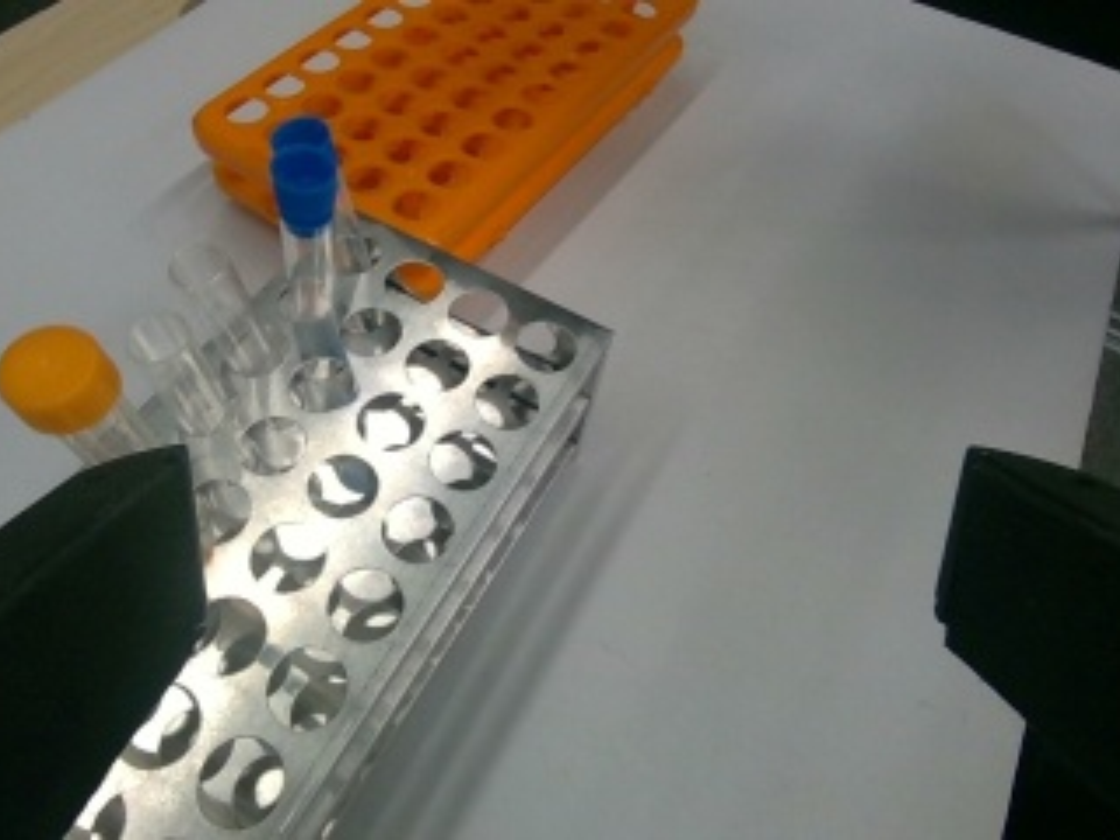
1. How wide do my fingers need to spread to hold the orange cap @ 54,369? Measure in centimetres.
Roughly 2.2 cm.
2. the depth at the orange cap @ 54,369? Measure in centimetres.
15.1 cm from the camera.
